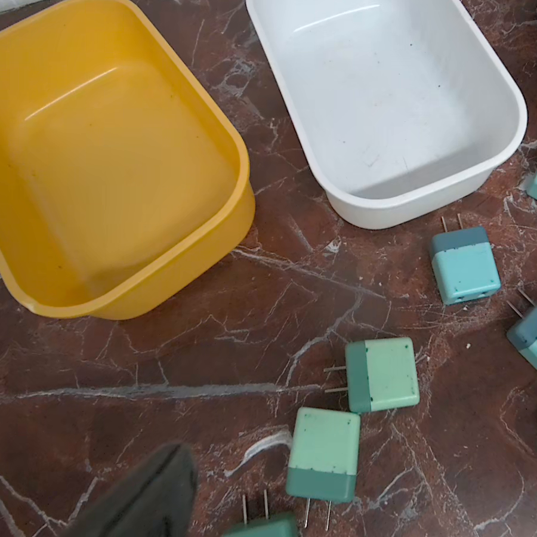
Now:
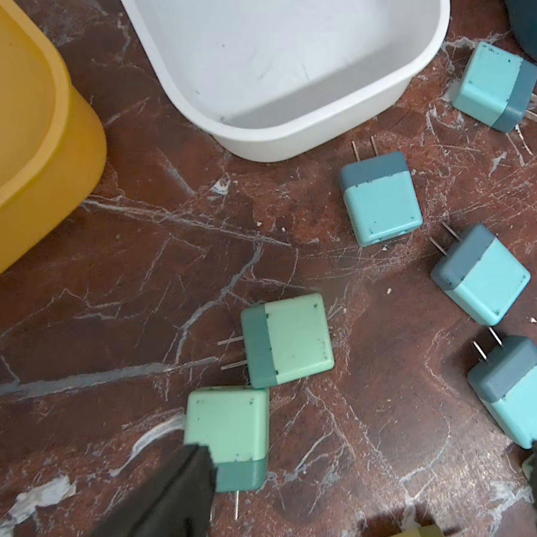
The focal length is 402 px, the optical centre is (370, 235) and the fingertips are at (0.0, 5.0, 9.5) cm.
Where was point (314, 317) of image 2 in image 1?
[405, 356]
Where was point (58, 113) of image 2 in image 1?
[240, 178]
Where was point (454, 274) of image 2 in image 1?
[529, 333]
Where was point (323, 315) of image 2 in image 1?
[412, 357]
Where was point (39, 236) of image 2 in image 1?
[201, 272]
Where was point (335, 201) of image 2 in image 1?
[424, 264]
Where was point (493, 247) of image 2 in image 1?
out of view
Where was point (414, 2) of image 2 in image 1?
[496, 112]
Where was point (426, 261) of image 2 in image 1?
[502, 323]
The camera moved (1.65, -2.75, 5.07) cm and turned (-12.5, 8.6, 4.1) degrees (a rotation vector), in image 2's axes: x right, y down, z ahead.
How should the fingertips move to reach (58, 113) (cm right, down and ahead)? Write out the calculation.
In image 1: (240, 178)
Lens distortion: small
Without the rotation = (240, 178) rotated by (12.5, -8.6, -4.1) degrees = (152, 90)
Shift in x = 152 - 58 = 94 px
Pixels from centre = 152 - 370 = -218 px
Depth = (focal length × move right - pixels from centre × move ahead) / shift = (402 × 1.65 - (-218) × 5.07) / 94 = (663.3 - (-1105.26)) / 94 = 1768.56 / 94 = 18.8 cm
Right of the camera ≈ -14.6 cm
Down from the camera ≈ -5.4 cm
From the fingertips = (right, down, depth) - fingertips = (-14.6, -5.4, 18.8) - (0.0, 5.0, 9.5) = (-14.6, -10.4, 9.3) cm
Between the fingers? no
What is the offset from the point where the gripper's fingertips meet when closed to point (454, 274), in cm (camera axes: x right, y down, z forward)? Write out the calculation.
In image 1: (529, 333)
Lens distortion: small, but non-square pixels can throw off triangulation
Depth by eye ≈ 23.8 cm
Right of the camera = (x - centre x) × depth / focal length = (454 - 370) × 23.8 / 402 = 5.0 cm
Down from the camera = (y - centre y) × depth / focal length = (274 - 235) × 23.8 / 402 = 2.3 cm
From the fingertips = (right, down, depth) - fingertips = (5.0, 2.3, 23.8) - (0.0, 5.0, 9.5) = (5.0, -2.7, 14.3) cm
Between the fingers? no
